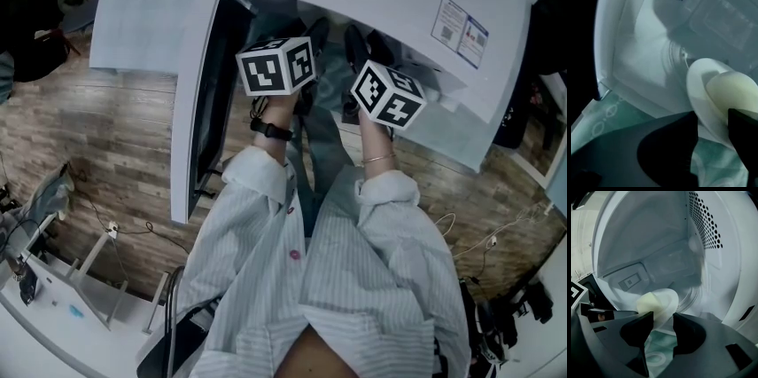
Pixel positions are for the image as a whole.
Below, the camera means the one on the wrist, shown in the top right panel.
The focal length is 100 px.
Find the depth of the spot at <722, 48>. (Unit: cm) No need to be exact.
26 centimetres from the camera.
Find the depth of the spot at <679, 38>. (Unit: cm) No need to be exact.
19 centimetres from the camera.
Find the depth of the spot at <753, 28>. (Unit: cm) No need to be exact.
18 centimetres from the camera.
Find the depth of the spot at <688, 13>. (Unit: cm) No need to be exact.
22 centimetres from the camera.
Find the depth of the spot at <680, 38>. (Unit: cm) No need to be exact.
20 centimetres from the camera.
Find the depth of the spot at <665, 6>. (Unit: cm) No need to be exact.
15 centimetres from the camera.
